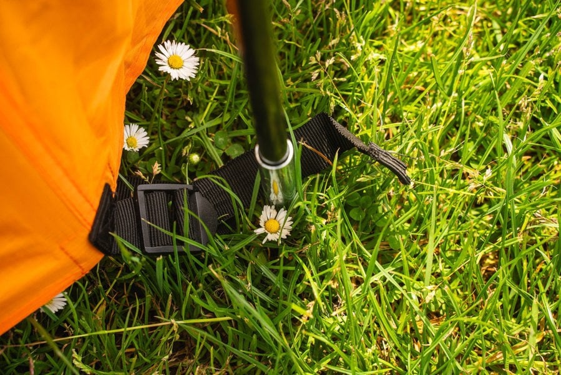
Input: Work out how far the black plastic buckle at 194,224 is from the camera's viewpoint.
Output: approx. 16 inches
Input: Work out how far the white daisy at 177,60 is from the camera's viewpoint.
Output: approx. 17 inches
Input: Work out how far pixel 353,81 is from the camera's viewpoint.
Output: approx. 18 inches
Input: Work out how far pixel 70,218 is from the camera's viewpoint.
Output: approx. 14 inches
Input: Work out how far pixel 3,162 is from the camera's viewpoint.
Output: approx. 13 inches
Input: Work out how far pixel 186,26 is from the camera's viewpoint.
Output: approx. 18 inches
